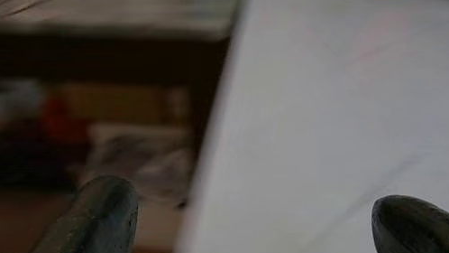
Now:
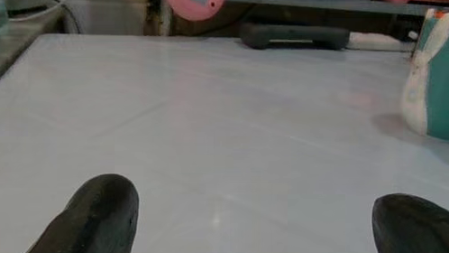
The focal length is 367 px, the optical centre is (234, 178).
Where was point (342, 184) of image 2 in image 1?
out of view
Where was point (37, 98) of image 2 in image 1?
[274, 38]
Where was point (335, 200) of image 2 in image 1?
out of view
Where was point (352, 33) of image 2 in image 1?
out of view
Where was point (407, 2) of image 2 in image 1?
out of view
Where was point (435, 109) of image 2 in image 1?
out of view
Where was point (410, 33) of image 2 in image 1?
out of view
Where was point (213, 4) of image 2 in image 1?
out of view
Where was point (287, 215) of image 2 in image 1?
out of view
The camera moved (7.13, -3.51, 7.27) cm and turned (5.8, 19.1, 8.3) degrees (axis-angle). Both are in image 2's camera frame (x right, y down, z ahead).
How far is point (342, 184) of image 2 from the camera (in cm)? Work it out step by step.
Match in image 1: out of view, so can't triangulate
Depth ≈ 24.5 cm
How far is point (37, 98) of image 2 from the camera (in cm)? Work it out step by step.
Match in image 1: (274, 38)
Lens distortion: small
Without the rotation = (274, 38) rotated by (-5.8, -19.1, -8.3) degrees = (133, 81)
Shift in x = 133 − 37 = 96 px
Pixels from centre = 133 − 234 = -101 px
Depth = (focal length × move right − pixels from centre × move ahead) ÷ shift = (367 × 7.13 − (-101) × 7.27) ÷ 96 = (2616.71 − (-734.27)) ÷ 96 = 3350.98 ÷ 96 = 34.9 cm
